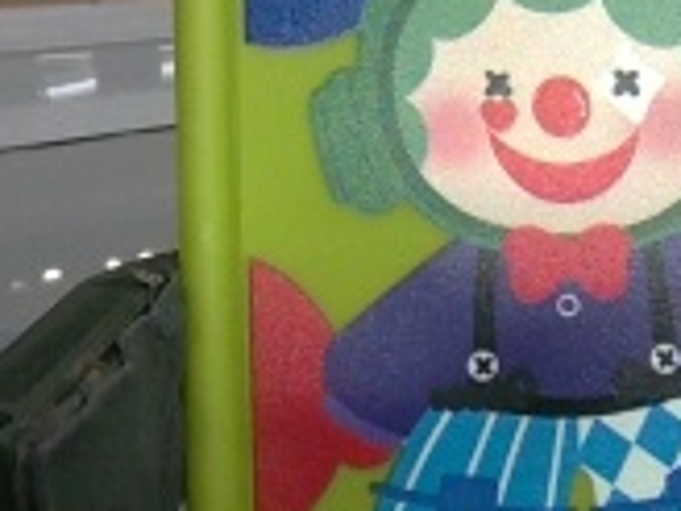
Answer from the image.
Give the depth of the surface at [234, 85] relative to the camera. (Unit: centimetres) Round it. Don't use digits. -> Nine centimetres
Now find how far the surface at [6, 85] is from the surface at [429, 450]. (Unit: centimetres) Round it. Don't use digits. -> Twenty-eight centimetres
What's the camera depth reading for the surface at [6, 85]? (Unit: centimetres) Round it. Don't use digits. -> Thirty-three centimetres
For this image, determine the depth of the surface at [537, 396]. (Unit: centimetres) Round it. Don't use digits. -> Eight centimetres
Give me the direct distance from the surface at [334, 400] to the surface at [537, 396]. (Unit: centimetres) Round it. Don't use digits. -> Two centimetres
